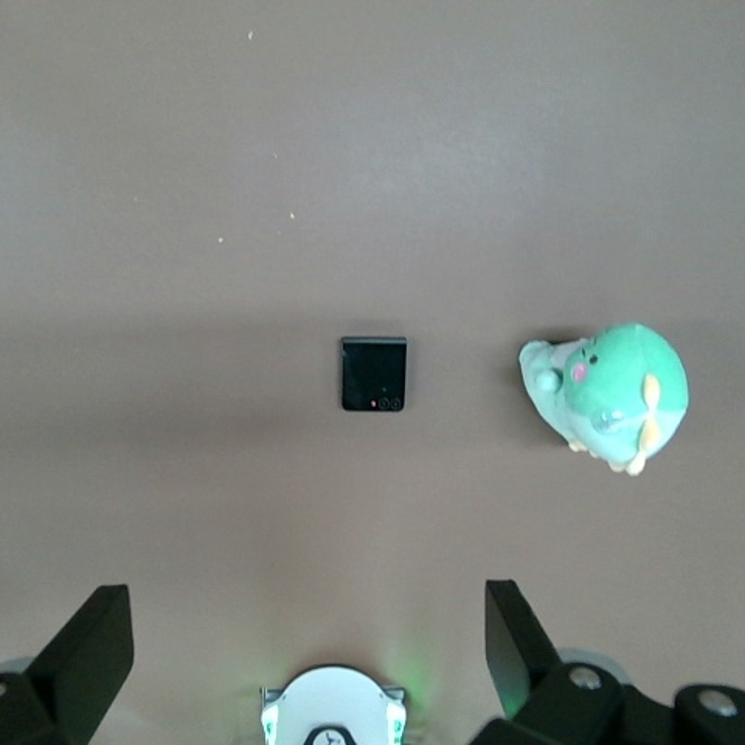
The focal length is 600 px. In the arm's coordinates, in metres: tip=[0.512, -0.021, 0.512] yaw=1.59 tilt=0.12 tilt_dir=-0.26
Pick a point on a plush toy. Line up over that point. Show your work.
Plush toy: pixel (612, 391)
Spot straight below the gripper: (348, 323)
Error right in the image ~ 0.226 m
Error up in the image ~ -0.035 m
Image right, in the arm's axes = (cos(yaw), sin(yaw)) = (cos(1.59), sin(1.59)) = (-0.019, 1.000)
Image up, in the arm's axes = (-sin(yaw), cos(yaw)) = (-1.000, -0.019)
Move = error right * image right + error up * image up = 0.226 * (-0.019, 1.000) + (-0.035) * (-1.000, -0.019) = (0.031, 0.227) m
New position = tip + move = (0.512, -0.021) + (0.031, 0.227) = (0.543, 0.206) m
Length of the move = sqrt(0.031**2 + 0.227**2) = 0.229 m
Lined up before the move (within 0.02 m)? 0.229 >= 0.02, so no
